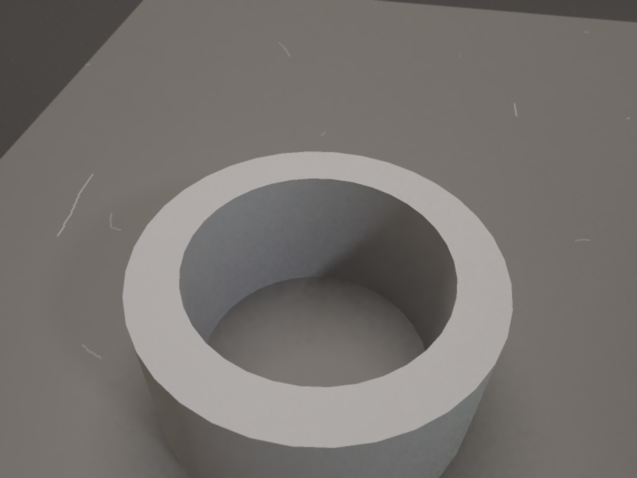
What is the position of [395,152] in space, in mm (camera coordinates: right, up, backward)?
(37, 42, -278)

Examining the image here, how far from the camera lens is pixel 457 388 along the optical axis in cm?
13.3

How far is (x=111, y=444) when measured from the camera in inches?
6.75

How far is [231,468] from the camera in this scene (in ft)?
0.459

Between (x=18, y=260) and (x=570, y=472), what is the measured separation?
0.676 feet

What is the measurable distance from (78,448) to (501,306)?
128mm

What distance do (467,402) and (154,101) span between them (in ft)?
0.775

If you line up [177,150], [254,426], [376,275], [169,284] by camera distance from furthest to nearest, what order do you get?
[177,150], [376,275], [169,284], [254,426]

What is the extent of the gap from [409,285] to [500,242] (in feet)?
0.195

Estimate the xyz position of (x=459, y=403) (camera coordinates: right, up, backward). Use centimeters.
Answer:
(3.2, -3.7, -13.1)

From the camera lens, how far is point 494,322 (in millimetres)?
147

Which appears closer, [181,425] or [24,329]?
[181,425]

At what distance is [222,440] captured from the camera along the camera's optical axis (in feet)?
0.427

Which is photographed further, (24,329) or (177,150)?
(177,150)

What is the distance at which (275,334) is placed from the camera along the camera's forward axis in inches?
7.91

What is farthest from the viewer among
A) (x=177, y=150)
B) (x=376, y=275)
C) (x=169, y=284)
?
(x=177, y=150)

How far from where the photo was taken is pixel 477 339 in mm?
143

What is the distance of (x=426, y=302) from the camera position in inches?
7.45

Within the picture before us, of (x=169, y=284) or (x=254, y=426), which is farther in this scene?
(x=169, y=284)

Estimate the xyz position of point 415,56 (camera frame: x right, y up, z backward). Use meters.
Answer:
(0.058, 0.109, -0.346)

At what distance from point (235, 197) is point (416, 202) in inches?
2.22

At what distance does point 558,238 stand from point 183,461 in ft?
0.554

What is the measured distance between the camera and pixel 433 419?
0.418ft
